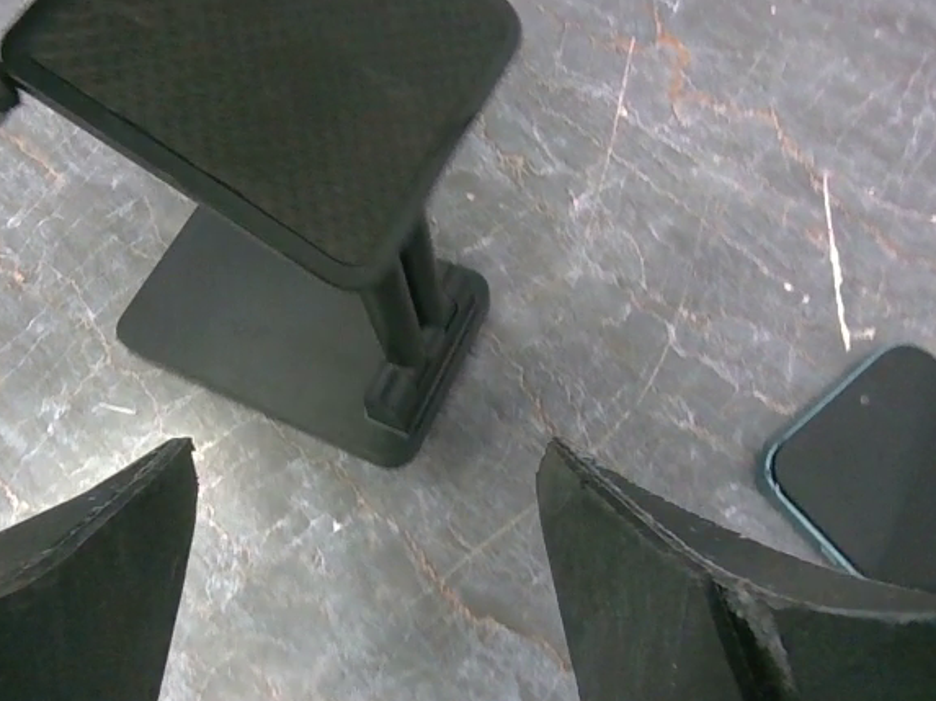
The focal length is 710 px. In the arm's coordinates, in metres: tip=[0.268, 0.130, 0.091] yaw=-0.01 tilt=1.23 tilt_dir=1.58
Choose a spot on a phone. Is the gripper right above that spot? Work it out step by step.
Phone: at (923, 492)
Where the gripper would land: (379, 510)
Gap right in the image ~ 0.164 m
Gap up in the image ~ 0.003 m
Image right, in the arm's axes = (cos(yaw), sin(yaw)) = (cos(-0.01), sin(-0.01)) = (1.000, -0.010)
Image up, in the arm's axes = (-sin(yaw), cos(yaw)) = (0.010, 1.000)
Move = gap right * image right + gap up * image up = 0.164 * (1.000, -0.010) + 0.003 * (0.010, 1.000) = (0.164, 0.001) m
New position = tip + move = (0.268, 0.130) + (0.164, 0.001) = (0.432, 0.131) m
Distance to move = sqrt(0.164**2 + 0.001**2) = 0.164 m
Lined up (within 0.02 m)? 0.164 >= 0.02, so no
